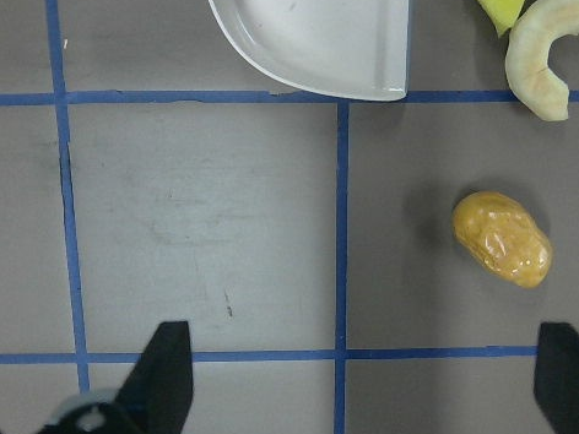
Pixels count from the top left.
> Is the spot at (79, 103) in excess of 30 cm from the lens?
yes
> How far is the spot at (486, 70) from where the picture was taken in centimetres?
47.2 cm.
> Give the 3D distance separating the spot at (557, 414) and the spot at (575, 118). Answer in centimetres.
They're about 42.6 cm apart.
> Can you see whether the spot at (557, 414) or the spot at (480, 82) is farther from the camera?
My answer is the spot at (480, 82).
